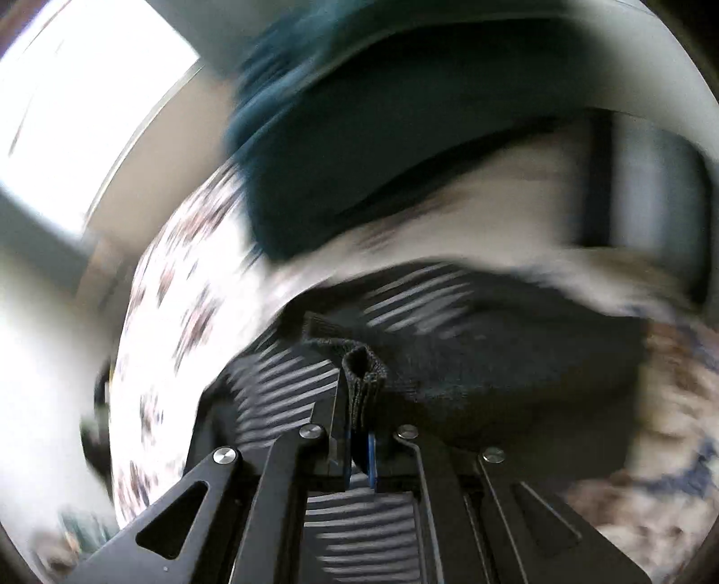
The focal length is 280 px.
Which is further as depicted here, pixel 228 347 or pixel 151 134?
pixel 151 134

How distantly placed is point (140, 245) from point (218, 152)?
0.817 meters

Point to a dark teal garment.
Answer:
(360, 148)

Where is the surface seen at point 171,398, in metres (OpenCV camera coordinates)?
(-0.426, 0.225, 0.520)

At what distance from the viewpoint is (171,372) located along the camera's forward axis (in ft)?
1.824

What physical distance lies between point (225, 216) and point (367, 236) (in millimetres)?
507

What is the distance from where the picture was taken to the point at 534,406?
0.108 m

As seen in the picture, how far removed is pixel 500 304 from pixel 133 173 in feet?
5.594

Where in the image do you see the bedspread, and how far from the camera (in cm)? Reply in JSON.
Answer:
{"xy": [180, 288], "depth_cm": 69.3}

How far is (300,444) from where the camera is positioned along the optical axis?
2.74 inches

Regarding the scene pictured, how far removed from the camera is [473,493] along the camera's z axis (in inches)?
2.23

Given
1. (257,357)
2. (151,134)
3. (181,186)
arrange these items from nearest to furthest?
(257,357) → (151,134) → (181,186)

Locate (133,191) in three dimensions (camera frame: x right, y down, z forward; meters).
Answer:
(-1.240, -0.627, 1.095)

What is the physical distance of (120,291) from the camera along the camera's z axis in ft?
4.384

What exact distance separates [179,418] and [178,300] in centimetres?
33.6

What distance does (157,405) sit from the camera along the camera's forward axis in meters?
0.536

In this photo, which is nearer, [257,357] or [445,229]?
[257,357]

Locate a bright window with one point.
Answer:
[90, 112]

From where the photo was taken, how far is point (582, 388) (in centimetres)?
9.9

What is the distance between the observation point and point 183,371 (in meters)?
0.534
